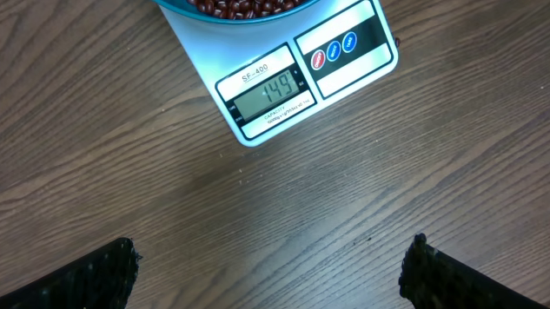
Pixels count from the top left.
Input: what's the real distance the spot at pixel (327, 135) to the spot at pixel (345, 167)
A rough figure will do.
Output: around 35 millimetres
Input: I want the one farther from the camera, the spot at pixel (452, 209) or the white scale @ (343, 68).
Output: the spot at pixel (452, 209)
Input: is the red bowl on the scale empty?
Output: The bowl's blue, and not empty
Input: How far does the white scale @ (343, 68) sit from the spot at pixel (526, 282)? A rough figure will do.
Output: around 297 millimetres
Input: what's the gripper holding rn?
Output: Nothing, jaws are open
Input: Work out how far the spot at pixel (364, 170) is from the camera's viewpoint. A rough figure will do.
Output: around 266 millimetres
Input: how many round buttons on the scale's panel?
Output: There are three round buttons.
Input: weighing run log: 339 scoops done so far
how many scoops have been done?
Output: 339 scoops have been done so far.
